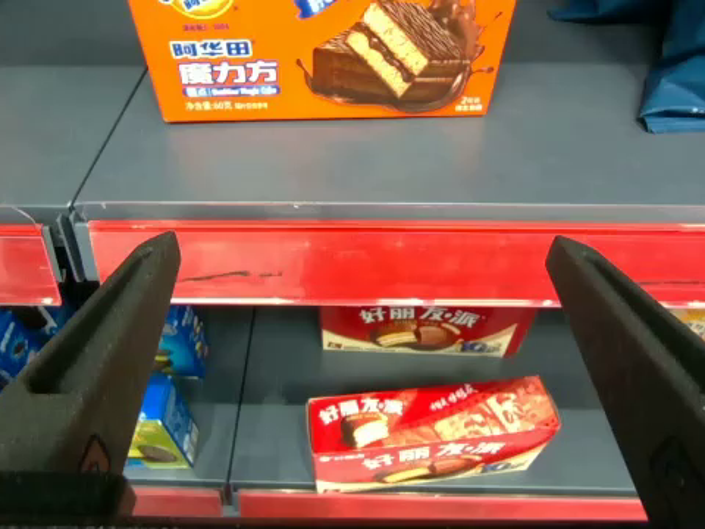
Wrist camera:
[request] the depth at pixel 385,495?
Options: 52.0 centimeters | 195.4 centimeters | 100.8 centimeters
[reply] 52.0 centimeters
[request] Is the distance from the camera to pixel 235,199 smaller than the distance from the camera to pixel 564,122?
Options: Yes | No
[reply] Yes
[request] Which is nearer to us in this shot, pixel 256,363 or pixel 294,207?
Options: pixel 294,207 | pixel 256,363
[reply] pixel 294,207
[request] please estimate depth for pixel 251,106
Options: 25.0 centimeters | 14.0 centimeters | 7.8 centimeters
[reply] 25.0 centimeters
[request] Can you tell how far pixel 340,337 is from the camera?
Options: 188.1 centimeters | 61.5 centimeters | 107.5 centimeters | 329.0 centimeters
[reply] 61.5 centimeters
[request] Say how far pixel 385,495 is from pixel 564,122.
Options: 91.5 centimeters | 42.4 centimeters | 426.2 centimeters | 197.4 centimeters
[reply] 42.4 centimeters
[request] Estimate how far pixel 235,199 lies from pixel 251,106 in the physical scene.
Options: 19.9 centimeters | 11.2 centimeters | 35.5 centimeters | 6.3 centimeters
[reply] 6.3 centimeters
